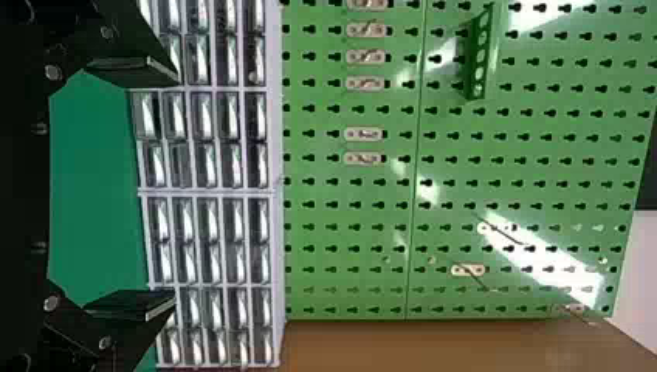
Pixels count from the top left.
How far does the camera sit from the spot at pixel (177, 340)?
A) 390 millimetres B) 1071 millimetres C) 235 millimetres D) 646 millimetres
D
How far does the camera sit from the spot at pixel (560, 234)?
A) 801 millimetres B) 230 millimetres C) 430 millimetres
A
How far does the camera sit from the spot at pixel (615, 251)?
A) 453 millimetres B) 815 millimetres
B
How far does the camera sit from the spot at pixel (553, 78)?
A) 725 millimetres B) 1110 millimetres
A
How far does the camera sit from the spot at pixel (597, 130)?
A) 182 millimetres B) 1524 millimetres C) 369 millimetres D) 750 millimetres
D
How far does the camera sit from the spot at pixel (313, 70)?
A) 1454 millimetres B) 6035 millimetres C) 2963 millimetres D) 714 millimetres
D
